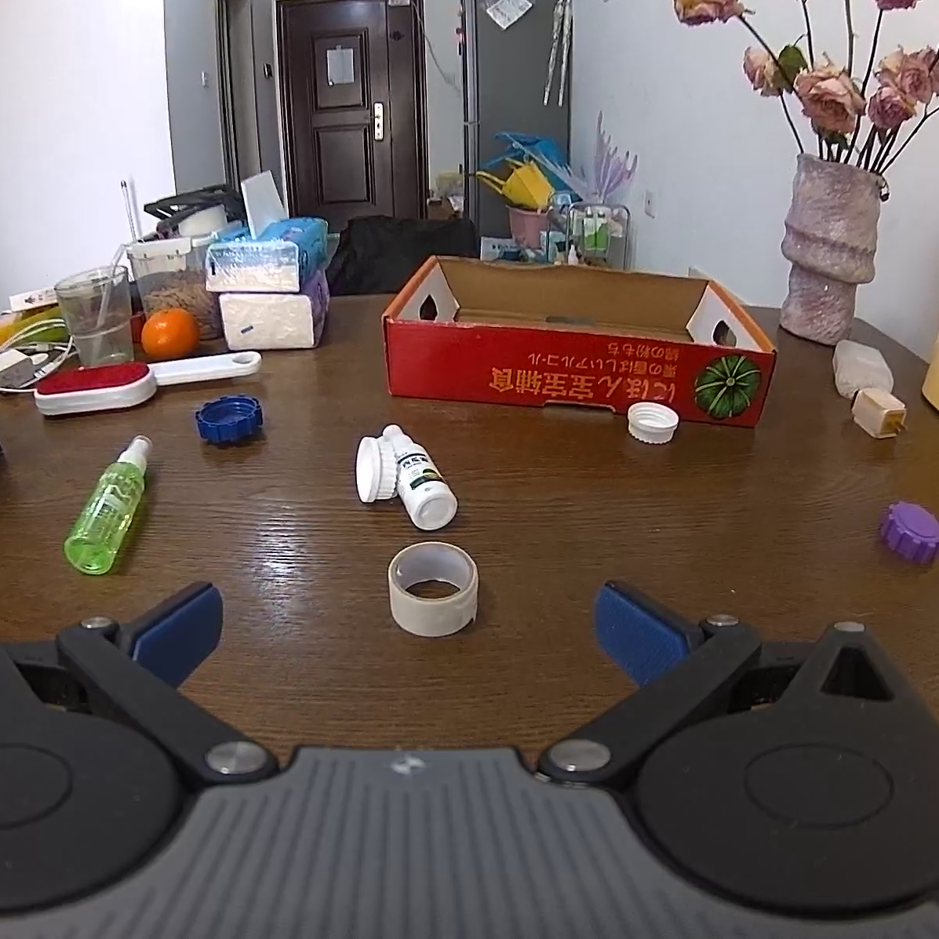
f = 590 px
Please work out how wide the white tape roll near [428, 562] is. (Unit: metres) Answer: ~0.043 m
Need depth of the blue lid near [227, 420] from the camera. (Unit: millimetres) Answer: ~466 mm
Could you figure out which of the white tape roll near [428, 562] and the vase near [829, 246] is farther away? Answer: the vase
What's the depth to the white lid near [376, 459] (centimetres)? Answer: ~36.0 cm
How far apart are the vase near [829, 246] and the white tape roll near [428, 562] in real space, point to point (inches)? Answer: ~25.4 in
